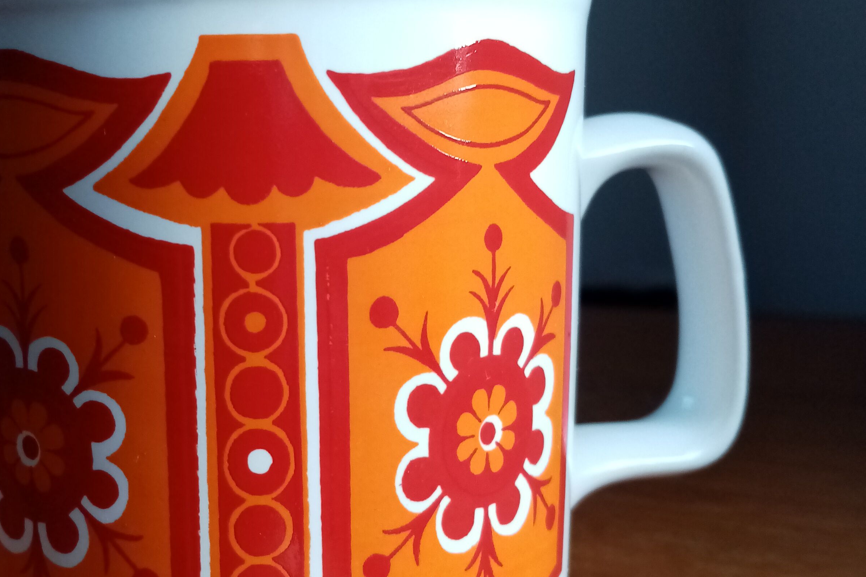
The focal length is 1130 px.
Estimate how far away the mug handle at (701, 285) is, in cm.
14.9
